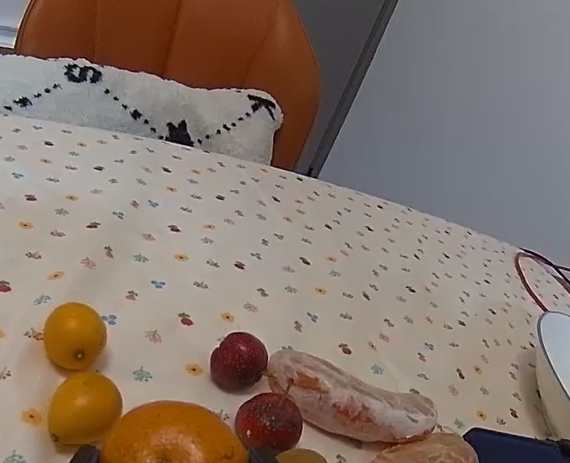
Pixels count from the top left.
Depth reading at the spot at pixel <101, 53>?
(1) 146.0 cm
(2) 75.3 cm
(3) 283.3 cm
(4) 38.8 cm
(2) 75.3 cm
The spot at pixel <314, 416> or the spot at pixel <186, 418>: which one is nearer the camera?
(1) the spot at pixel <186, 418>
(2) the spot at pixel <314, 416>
(1) the spot at pixel <186, 418>
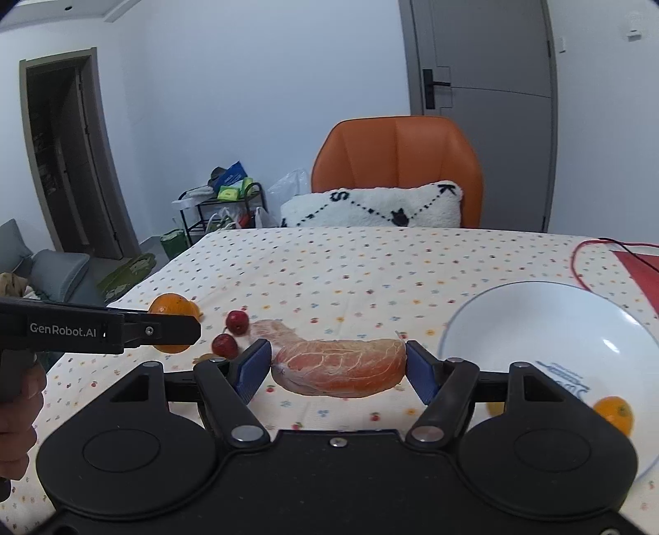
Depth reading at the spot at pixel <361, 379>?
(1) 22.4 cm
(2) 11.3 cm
(2) 11.3 cm
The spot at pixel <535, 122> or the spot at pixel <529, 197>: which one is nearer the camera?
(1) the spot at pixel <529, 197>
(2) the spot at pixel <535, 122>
(2) the spot at pixel <535, 122>
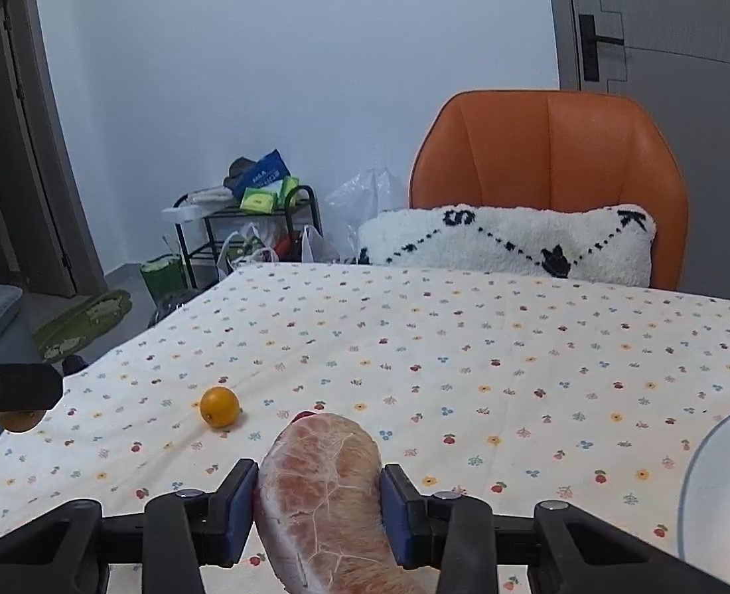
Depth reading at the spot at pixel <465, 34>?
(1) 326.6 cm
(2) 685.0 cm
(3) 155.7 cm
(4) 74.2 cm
(3) 155.7 cm
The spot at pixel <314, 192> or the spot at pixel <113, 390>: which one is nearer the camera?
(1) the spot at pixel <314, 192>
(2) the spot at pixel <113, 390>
(2) the spot at pixel <113, 390>
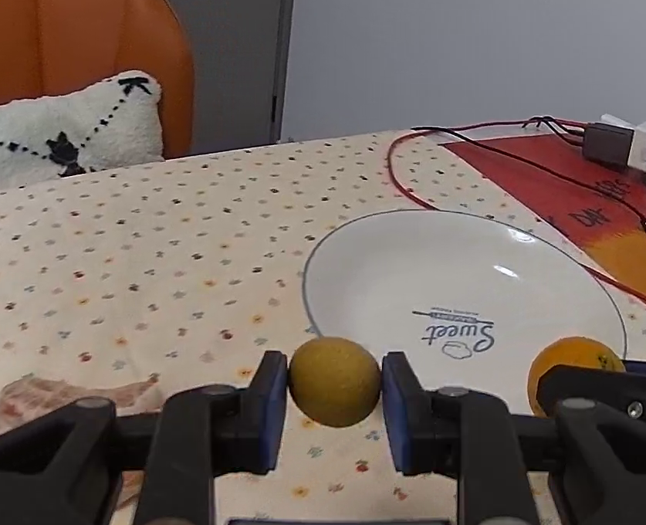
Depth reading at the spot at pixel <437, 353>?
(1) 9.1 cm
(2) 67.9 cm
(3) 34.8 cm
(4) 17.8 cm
(3) 34.8 cm
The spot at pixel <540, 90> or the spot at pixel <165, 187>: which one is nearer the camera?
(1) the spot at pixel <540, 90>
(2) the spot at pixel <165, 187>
(2) the spot at pixel <165, 187>
